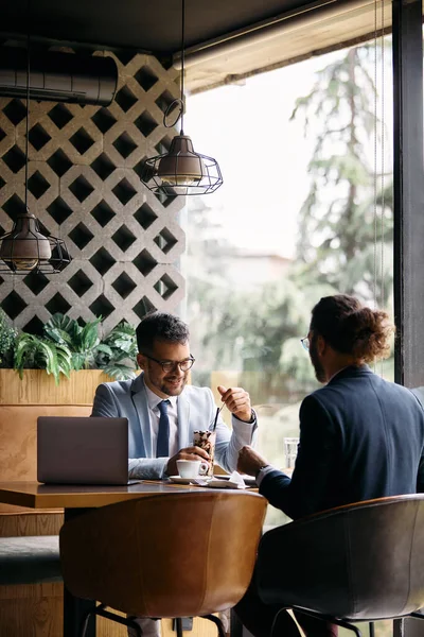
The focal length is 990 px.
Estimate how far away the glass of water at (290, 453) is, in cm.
363.8
